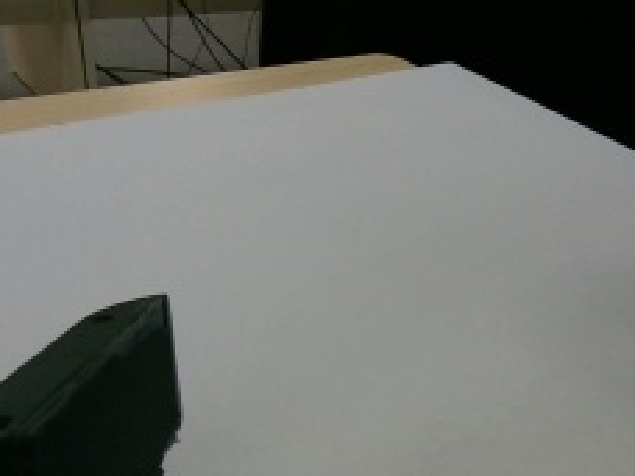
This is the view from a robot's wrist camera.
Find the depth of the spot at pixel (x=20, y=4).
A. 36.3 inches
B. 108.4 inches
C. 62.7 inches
C
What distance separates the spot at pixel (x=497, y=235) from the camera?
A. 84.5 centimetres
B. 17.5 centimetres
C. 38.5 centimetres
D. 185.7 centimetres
C
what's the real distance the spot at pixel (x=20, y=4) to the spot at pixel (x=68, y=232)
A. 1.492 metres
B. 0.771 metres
A
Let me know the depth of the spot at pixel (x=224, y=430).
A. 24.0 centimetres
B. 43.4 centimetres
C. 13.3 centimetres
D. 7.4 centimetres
A
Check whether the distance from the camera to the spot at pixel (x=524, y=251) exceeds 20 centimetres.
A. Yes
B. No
A
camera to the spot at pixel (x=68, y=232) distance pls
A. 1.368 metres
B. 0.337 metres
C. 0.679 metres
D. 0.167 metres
B
